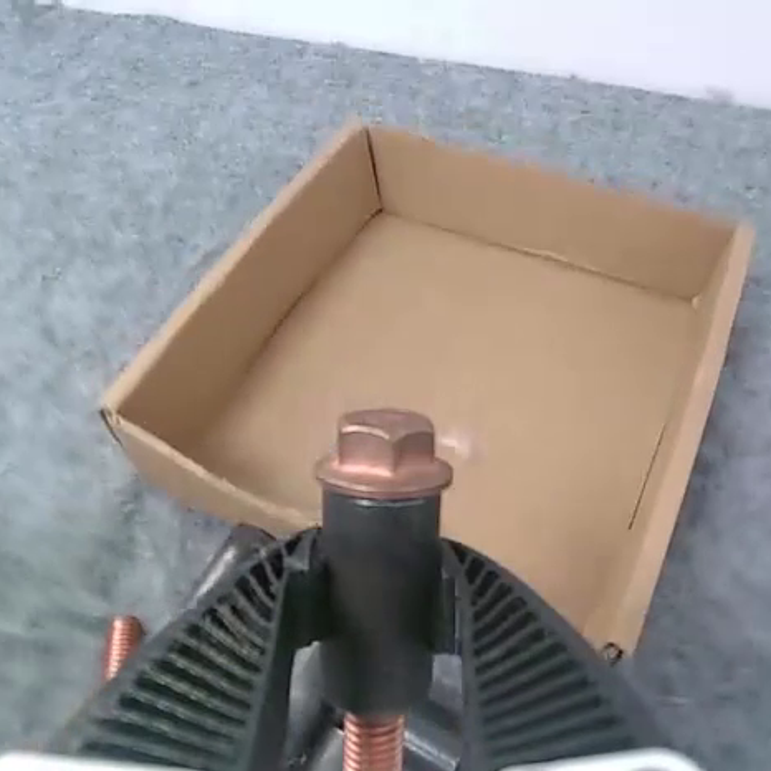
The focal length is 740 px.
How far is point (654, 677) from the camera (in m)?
0.205
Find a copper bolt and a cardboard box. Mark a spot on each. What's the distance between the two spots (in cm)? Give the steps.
Copper bolt: pixel (373, 745), depth ≈ 12.2 cm
Cardboard box: pixel (531, 306), depth ≈ 28.9 cm
Difference across the image ≈ 10.5 cm
Depth difference = 28.9 - 12.2 = 16.7 cm
Distance = √(difference across the image² + depth difference²) = √(10.5² + 16.7²) = 19.7 cm
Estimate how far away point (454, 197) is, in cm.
30.3
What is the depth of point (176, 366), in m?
0.241
